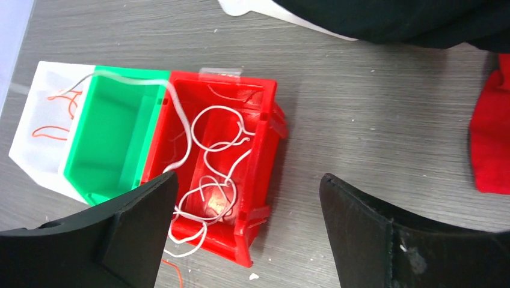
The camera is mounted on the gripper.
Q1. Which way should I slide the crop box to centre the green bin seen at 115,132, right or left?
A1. Left.

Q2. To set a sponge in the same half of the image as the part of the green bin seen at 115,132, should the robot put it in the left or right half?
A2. Left.

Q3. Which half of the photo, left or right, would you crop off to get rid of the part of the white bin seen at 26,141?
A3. Left.

